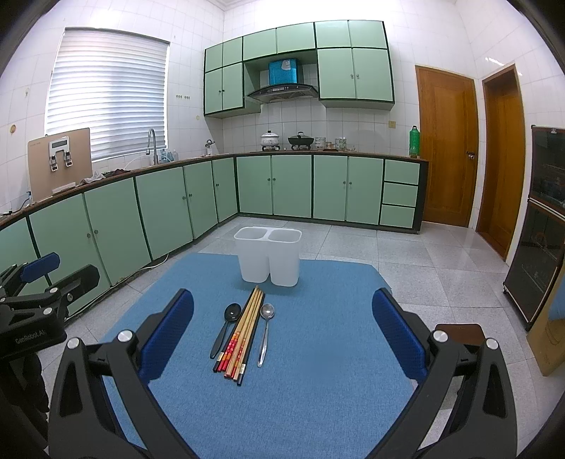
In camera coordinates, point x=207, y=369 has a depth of 28 centimetres.
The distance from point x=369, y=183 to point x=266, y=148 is 126 centimetres.
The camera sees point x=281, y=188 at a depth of 234 centimetres.
